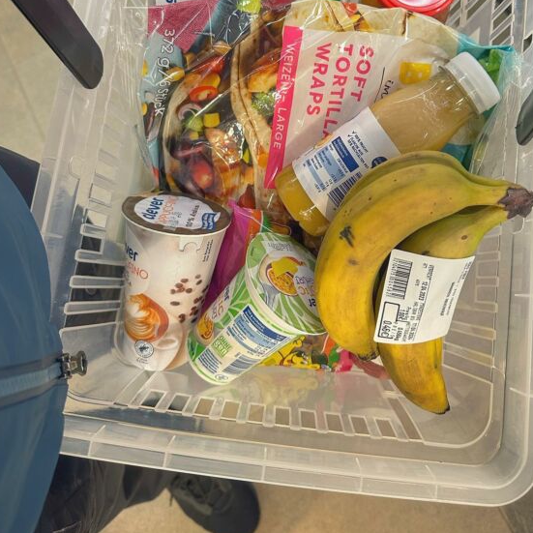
Guess how far the plastic yogurt lid seen at (176, 214) is from the lens. Use a full sentence.
=> Measured from the camera, the plastic yogurt lid seen at (176, 214) is 0.518 metres away.
How long is the yogurt cup seen at (165, 274) in reality? Use a full sentence.
=> The true length of the yogurt cup seen at (165, 274), not its pixel size, is 0.125 metres.
Length of the straight line joining the white plastic container seen at (111, 167) and the plastic yogurt lid seen at (176, 214)? Use a full sentence.
=> The vector from the white plastic container seen at (111, 167) to the plastic yogurt lid seen at (176, 214) has a length of 0.098 metres.
What length does the plastic bottle seen at (383, 137) have? Use a full sentence.
=> The actual length of the plastic bottle seen at (383, 137) is close to 0.166 metres.
Compare the yogurt cup seen at (165, 274) with the banana bunch seen at (389, 227): which one is closer to the camera? Use a full sentence.
=> Between the yogurt cup seen at (165, 274) and the banana bunch seen at (389, 227), the one more in the foreground is the banana bunch.
